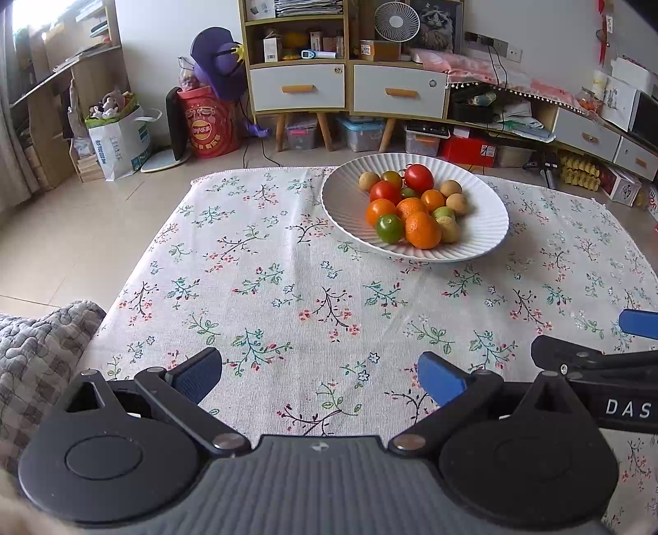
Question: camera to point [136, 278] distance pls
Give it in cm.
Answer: 30.0 cm.

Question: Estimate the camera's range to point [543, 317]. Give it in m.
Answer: 0.241 m.

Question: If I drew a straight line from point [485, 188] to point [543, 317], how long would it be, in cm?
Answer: 16.7 cm.

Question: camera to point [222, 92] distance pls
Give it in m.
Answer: 1.017 m.

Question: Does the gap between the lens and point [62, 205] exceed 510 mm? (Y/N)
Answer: Y.

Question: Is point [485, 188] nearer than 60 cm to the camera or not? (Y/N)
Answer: Y.

